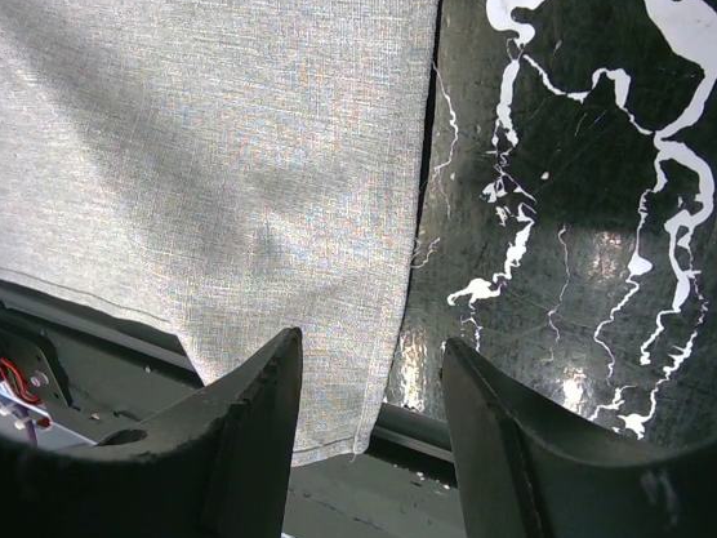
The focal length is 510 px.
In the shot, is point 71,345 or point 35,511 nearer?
point 35,511

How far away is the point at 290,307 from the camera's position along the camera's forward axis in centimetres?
23.8

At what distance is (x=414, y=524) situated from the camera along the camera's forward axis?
28.7 cm

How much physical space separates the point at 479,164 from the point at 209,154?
0.399ft

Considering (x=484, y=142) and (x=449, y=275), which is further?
(x=449, y=275)

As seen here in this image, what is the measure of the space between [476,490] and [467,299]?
0.361 feet

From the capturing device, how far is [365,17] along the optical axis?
167mm

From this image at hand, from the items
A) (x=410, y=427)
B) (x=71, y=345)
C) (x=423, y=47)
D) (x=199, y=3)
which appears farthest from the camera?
(x=71, y=345)

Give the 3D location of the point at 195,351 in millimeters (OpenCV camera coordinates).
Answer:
(-73, 37, 228)

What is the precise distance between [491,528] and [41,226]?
330mm

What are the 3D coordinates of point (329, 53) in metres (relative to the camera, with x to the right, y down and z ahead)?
(-0.010, -0.076, 0.179)

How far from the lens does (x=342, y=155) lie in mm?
196

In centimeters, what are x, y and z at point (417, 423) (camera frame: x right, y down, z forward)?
(3.0, 7.9, 25.4)

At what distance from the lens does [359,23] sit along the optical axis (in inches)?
6.66

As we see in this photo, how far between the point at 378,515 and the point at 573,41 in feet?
0.883

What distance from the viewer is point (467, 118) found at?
16.8 centimetres

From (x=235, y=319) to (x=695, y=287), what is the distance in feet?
0.598

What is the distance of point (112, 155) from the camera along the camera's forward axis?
0.230 metres

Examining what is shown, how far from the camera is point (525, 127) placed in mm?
161

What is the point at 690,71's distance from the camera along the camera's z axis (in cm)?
13.4

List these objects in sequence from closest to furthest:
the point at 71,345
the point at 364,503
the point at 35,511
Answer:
the point at 35,511 → the point at 364,503 → the point at 71,345

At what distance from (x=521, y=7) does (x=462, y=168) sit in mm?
52

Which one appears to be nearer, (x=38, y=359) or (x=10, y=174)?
(x=10, y=174)
